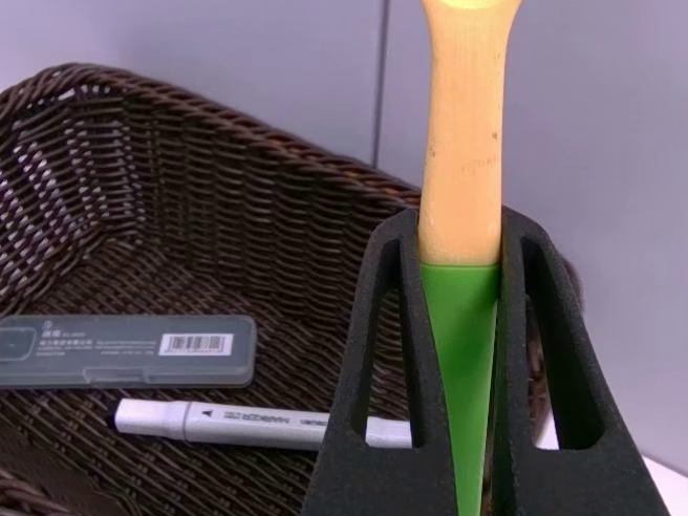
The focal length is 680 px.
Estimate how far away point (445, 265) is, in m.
0.104
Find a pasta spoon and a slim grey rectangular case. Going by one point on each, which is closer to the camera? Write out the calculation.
Pasta spoon: pixel (463, 146), depth ≈ 9.9 cm
Slim grey rectangular case: pixel (119, 350), depth ≈ 32.5 cm
Compare the depths: 9.9 < 32.5
Answer: pasta spoon
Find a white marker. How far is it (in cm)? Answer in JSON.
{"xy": [239, 425], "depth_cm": 31.1}
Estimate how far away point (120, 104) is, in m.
0.355
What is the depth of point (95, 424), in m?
0.321
